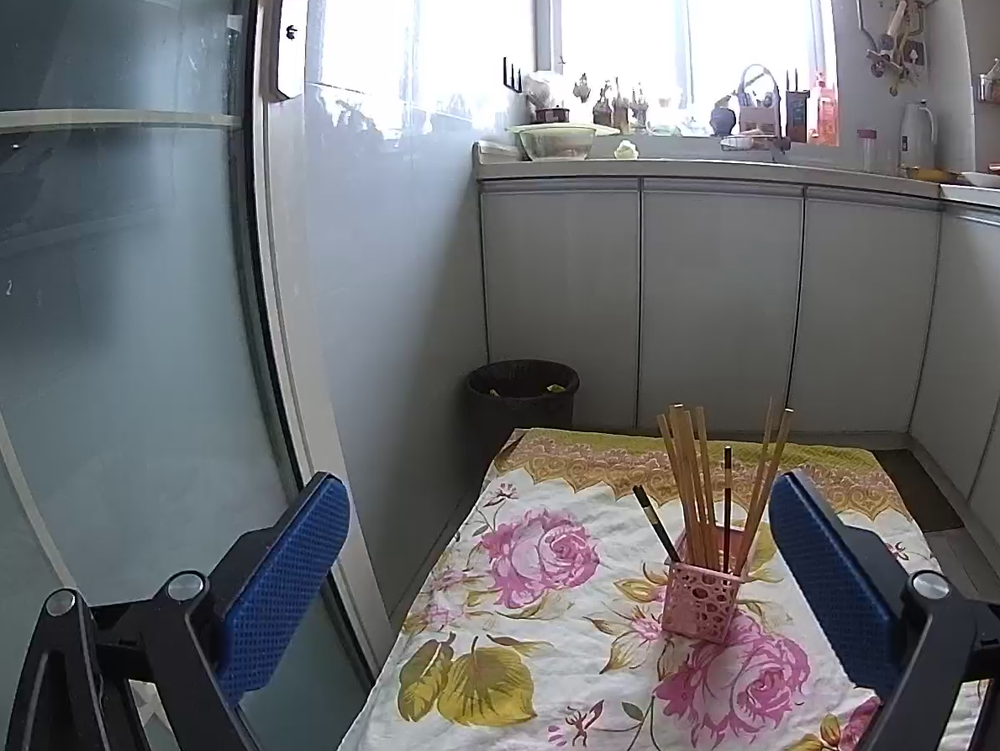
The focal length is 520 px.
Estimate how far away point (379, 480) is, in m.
0.816
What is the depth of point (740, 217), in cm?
116.4
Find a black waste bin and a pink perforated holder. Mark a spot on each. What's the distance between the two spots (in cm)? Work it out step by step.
Black waste bin: pixel (522, 404), depth ≈ 105.6 cm
Pink perforated holder: pixel (699, 598), depth ≈ 43.3 cm
Offset in the image plane ≈ 23.6 cm
Depth offset = 105.6 - 43.3 = 62.3 cm
Total distance = sqrt(offset in the image plane^2 + depth offset^2) = sqrt(23.6^2 + 62.3^2) = 66.6 cm
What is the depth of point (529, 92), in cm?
163.8
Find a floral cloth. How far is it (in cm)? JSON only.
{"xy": [536, 719], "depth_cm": 35.8}
